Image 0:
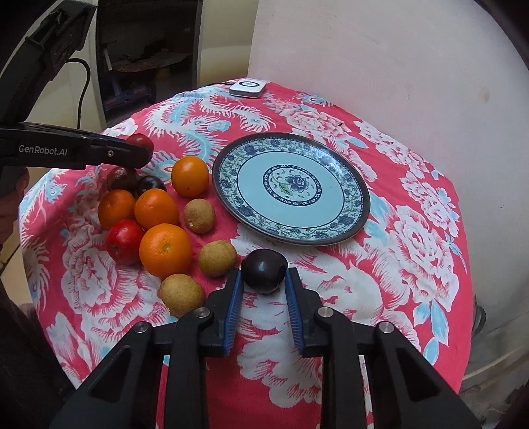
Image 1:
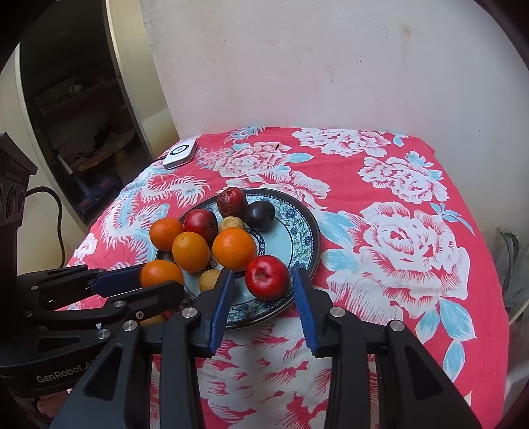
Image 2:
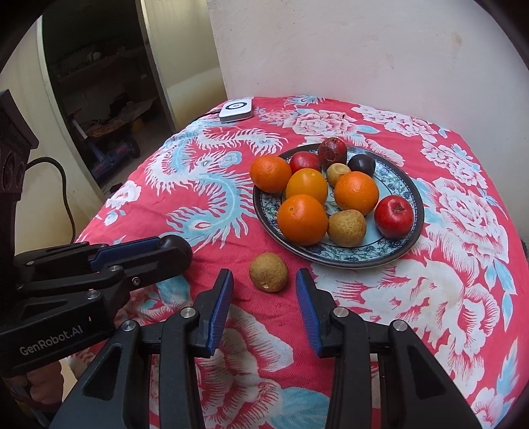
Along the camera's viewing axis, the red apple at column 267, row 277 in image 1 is 12 centimeters out.
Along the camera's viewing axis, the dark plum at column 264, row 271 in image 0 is 11 centimeters out.
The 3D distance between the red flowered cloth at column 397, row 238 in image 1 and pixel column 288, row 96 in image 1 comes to 31 centimeters.
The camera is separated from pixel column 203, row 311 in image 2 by 8 centimeters.
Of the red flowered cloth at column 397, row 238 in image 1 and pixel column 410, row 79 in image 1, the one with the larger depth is pixel column 410, row 79 in image 1.
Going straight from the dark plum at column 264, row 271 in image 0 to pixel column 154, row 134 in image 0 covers 23 centimeters.
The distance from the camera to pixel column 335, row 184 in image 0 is 20 centimeters.
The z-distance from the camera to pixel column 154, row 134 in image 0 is 22 centimeters.
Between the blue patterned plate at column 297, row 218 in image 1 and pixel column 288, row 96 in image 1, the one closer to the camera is the blue patterned plate at column 297, row 218 in image 1.
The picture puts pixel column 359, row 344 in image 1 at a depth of 6 centimeters.
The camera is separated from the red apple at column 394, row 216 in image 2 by 11 centimeters.
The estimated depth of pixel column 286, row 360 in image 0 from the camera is 10 centimeters.
